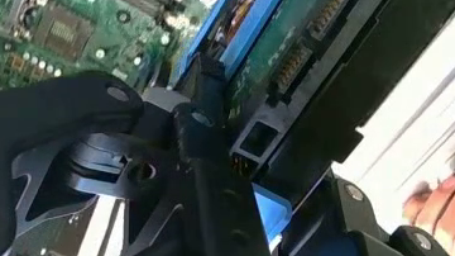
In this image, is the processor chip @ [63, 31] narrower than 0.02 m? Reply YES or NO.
NO
